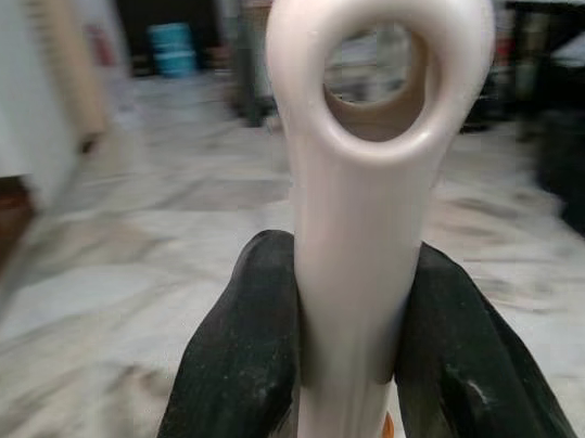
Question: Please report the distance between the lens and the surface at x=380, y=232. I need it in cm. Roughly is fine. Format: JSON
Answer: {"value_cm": 6}

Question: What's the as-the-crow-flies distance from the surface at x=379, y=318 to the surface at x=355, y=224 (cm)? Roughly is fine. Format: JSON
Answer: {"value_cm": 2}

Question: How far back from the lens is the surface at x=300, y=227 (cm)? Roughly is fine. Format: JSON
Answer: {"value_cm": 7}

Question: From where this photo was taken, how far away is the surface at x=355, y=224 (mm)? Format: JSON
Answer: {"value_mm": 63}

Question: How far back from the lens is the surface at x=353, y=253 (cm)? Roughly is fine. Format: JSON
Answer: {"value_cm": 7}

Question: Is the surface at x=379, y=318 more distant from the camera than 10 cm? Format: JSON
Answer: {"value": false}

